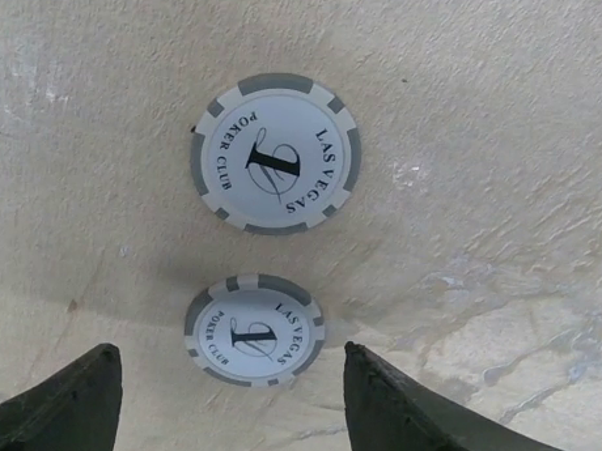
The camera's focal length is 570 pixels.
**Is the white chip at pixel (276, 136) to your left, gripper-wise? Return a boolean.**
false

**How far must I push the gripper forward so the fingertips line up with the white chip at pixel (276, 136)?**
27 millimetres or so.

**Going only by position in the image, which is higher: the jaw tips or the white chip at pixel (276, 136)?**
The white chip at pixel (276, 136) is higher in the image.

